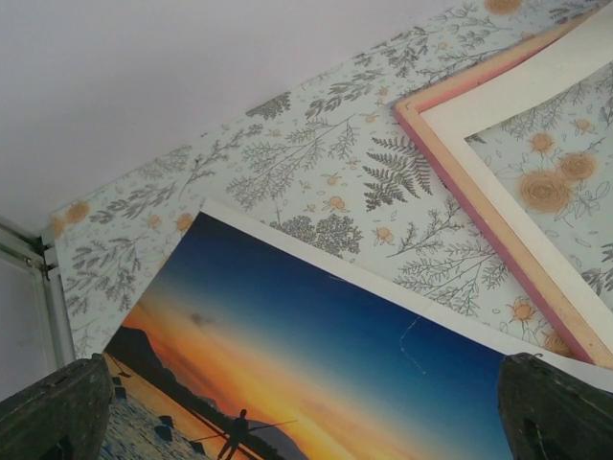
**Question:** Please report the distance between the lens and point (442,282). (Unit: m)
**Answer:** ~0.369 m

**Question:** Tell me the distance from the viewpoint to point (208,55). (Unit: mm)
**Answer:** ~419 mm

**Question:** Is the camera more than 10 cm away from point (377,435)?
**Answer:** Yes

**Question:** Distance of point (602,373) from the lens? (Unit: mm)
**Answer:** ~298 mm

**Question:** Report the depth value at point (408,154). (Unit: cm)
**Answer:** ~43.4 cm

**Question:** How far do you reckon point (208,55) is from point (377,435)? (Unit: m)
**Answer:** ~0.385 m

